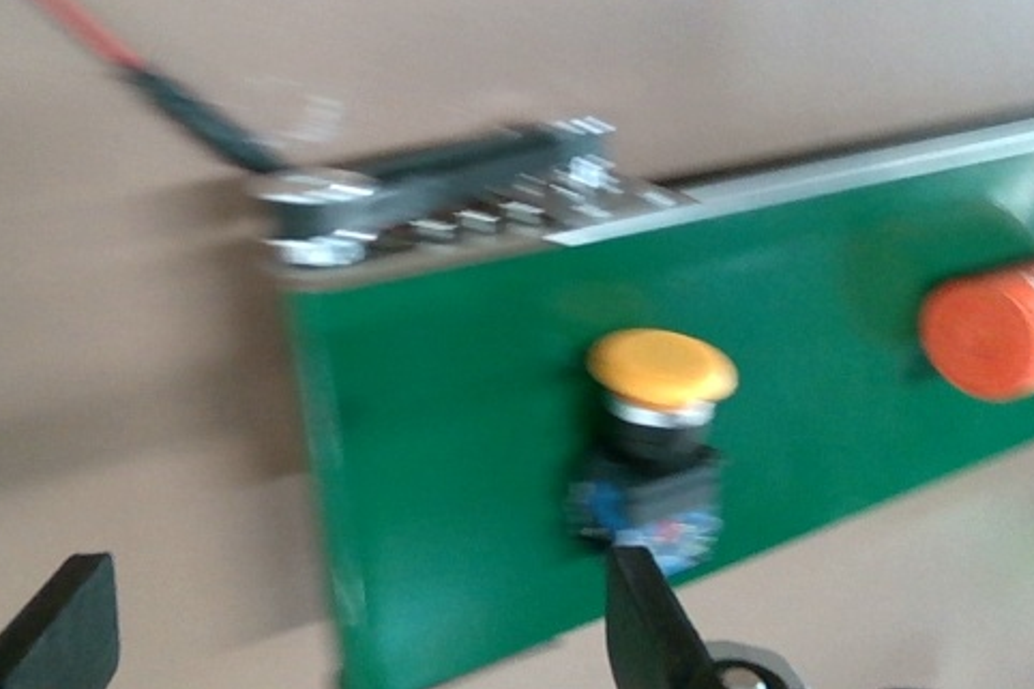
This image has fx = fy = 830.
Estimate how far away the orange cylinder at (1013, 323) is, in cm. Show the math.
Real size ≈ 4.9 cm
Edges: (1002, 269), (1029, 395)
Apparent size = √((1029 − 1002)² + (395 − 269)²) = 129 px
Depth = focal length × real size / apparent size = 830 × 4.9 / 129 = 31.5 cm
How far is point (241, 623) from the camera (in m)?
0.326
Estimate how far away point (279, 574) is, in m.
0.327
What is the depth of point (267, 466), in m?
0.311
